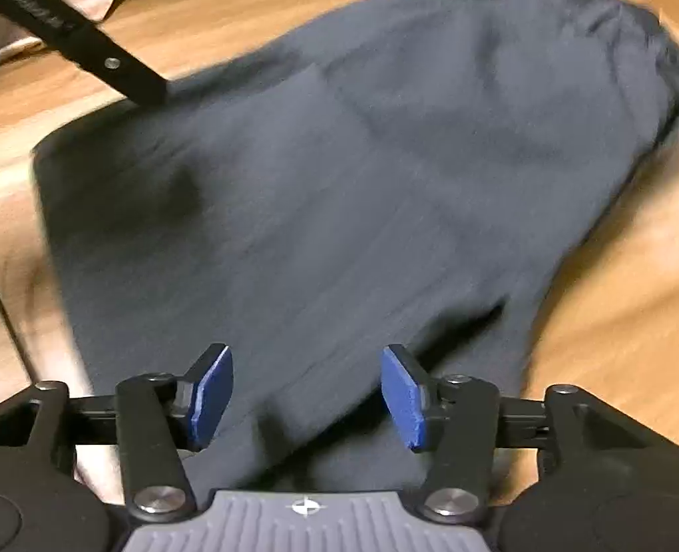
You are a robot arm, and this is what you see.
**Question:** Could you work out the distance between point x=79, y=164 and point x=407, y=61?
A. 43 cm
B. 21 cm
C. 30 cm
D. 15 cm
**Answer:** B

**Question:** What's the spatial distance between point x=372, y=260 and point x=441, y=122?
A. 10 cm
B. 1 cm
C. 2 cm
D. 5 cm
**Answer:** A

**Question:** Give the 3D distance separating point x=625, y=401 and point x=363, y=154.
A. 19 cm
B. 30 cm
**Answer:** A

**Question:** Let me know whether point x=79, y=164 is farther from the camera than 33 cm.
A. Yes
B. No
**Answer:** B

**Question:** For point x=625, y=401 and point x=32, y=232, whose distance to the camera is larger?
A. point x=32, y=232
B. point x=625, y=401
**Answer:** A

